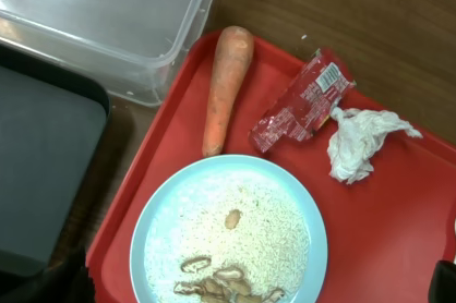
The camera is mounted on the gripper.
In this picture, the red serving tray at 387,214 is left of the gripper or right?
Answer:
right
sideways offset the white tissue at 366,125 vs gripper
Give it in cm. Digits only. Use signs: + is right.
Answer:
+10.8
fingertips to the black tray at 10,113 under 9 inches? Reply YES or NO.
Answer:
NO
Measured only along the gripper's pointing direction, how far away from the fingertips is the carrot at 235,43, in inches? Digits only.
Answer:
10.7
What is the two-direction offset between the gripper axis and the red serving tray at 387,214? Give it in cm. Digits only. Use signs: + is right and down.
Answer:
(+14.2, +16.1)
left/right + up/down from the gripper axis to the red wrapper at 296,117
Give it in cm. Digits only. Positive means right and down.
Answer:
(+3.5, +4.9)
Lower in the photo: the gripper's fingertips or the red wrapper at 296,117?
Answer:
the gripper's fingertips
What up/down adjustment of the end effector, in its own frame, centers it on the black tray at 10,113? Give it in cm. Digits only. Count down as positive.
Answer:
+3.1
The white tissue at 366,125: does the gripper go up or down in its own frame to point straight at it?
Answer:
down
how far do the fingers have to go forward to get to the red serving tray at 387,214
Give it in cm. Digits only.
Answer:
25.6
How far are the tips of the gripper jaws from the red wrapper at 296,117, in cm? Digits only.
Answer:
27.0
